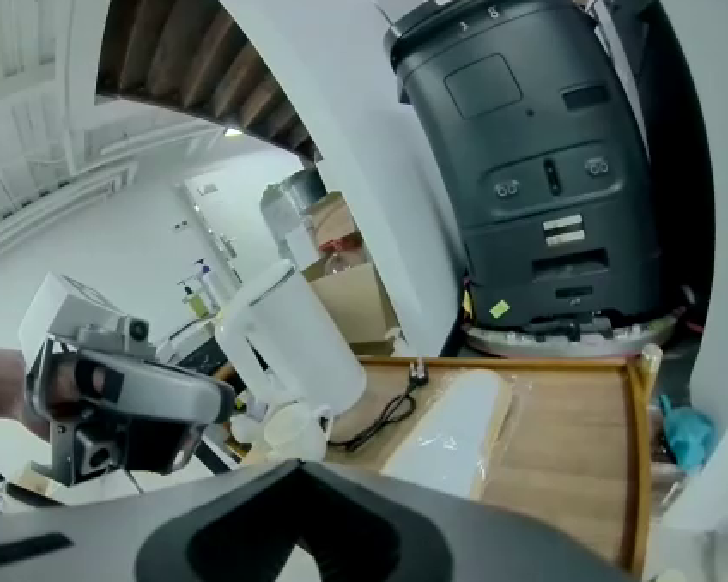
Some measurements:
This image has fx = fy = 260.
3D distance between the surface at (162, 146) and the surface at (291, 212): 2.375 m
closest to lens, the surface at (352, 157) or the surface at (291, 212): the surface at (352, 157)
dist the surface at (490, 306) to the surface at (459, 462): 0.667 m
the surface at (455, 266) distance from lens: 1.107 m
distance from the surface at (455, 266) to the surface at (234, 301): 0.948 m
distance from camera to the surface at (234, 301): 0.366 m
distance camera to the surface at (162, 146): 2.525 m
